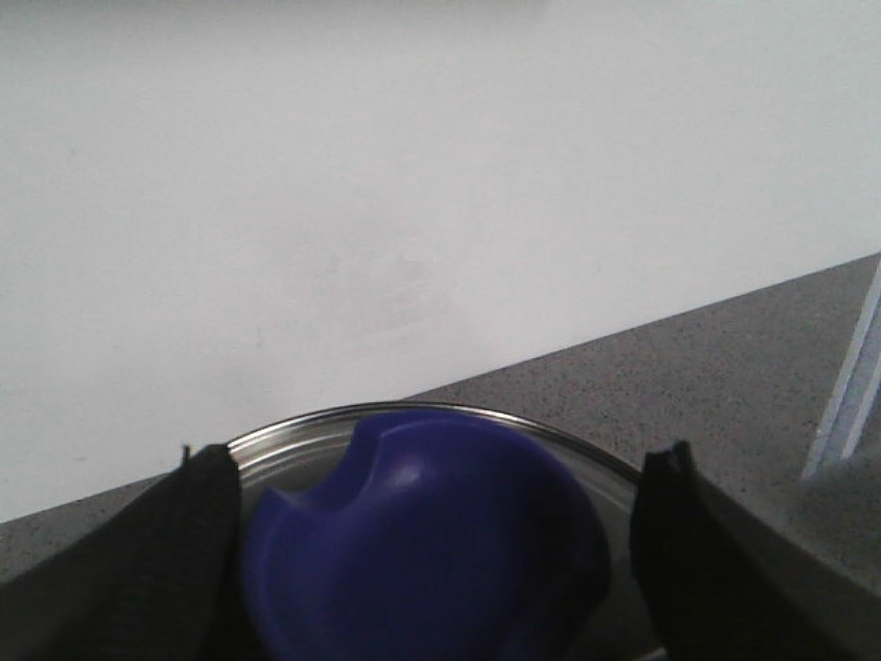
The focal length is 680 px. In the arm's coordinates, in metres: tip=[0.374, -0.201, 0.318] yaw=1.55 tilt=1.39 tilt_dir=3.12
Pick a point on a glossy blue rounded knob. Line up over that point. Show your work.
Glossy blue rounded knob: pixel (450, 543)
Spot straight below the gripper: (438, 532)
Error right in the image ≈ 0.003 m
Error up in the image ≈ -0.002 m
Image right, in the arm's axes = (cos(yaw), sin(yaw)) = (cos(1.55), sin(1.55)) = (0.021, 1.000)
Image up, in the arm's axes = (-sin(yaw), cos(yaw)) = (-1.000, 0.021)
Move = error right × image right + error up × image up = 0.003 × (0.021, 1.000) + (-0.002) × (-1.000, 0.021) = (0.002, 0.003) m
New position = tip + move = (0.374, -0.201) + (0.002, 0.003) = (0.376, -0.198) m
Length of the move = √(0.002² + 0.003²) = 0.004 m
Lined up before moving (within 0.02 m)? 0.004 < 0.02, so yes
